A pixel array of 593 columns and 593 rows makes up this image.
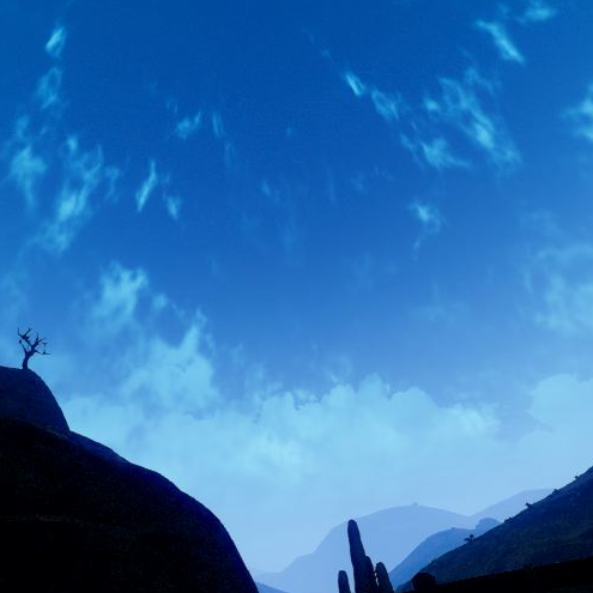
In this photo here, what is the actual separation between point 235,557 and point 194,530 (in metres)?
1.12

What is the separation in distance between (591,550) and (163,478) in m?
25.1

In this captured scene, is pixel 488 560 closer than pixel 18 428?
No

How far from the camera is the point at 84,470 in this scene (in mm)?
8837

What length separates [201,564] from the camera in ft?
23.5

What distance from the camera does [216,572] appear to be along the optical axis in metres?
7.29

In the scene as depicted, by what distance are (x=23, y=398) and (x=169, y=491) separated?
23870 millimetres

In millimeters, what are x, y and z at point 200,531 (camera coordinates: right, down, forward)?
(-2046, 5039, 7992)

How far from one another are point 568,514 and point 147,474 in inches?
1457

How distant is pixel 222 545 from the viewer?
8061 mm

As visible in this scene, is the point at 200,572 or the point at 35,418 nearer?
the point at 200,572

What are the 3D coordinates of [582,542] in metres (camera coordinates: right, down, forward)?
(17.14, 14.78, 22.00)

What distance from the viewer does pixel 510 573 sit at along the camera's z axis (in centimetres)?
285

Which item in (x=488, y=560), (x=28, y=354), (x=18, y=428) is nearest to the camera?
(x=18, y=428)

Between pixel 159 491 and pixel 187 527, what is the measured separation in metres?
1.38

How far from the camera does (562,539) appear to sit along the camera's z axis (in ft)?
83.6

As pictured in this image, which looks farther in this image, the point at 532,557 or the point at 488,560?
the point at 488,560

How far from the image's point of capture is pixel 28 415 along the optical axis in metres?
24.6

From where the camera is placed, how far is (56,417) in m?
28.1

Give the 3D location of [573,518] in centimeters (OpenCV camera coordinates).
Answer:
(2266, 1826, 3021)

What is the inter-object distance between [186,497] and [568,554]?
82.3ft

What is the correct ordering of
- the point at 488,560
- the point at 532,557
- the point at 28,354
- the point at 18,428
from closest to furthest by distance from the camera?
the point at 18,428
the point at 532,557
the point at 488,560
the point at 28,354

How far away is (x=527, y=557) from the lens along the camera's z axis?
24.0 metres
